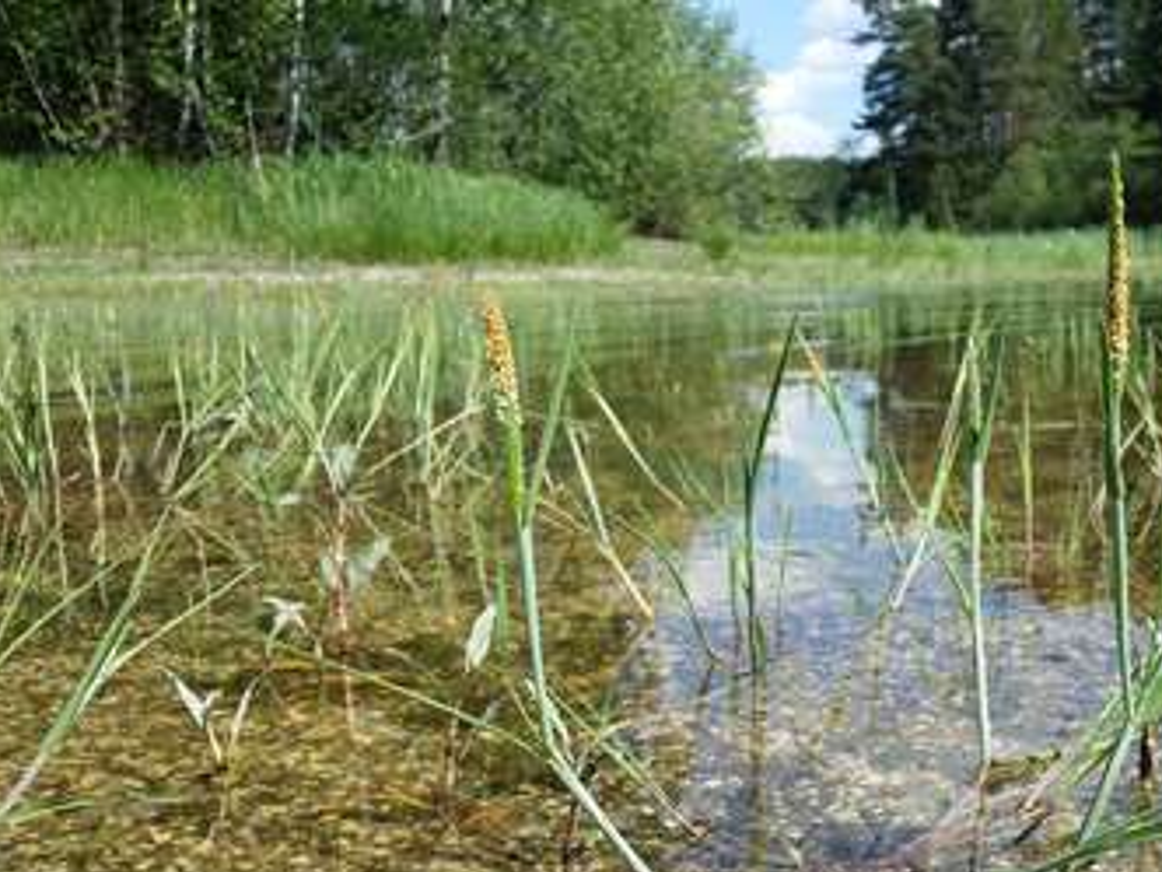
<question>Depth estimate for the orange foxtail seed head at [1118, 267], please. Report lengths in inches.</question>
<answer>17.1 in.</answer>
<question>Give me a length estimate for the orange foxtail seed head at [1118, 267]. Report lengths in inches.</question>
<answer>1.8 in.</answer>
